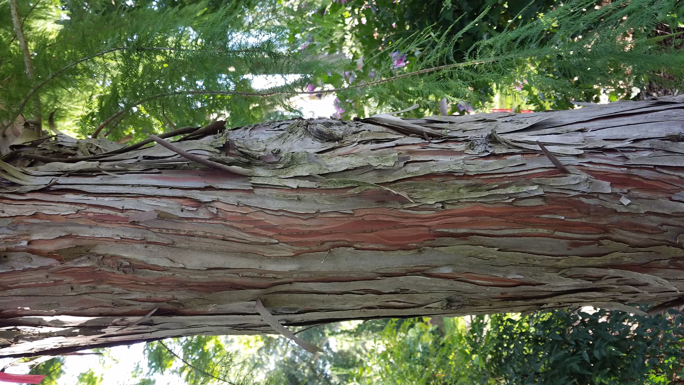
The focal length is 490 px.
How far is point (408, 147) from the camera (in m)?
0.72
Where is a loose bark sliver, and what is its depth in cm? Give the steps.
Pixel: (200, 158)
Endpoints: (148, 135), (249, 175)
Apparent size = √((249 - 148)² + (175 - 135)²) = 109 px
Physical size ≈ 16.0 cm
Depth = focal length · physical size / apparent size = 490 · 16.0 / 109 = 71.9 cm
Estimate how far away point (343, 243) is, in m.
0.69
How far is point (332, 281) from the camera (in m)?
0.71
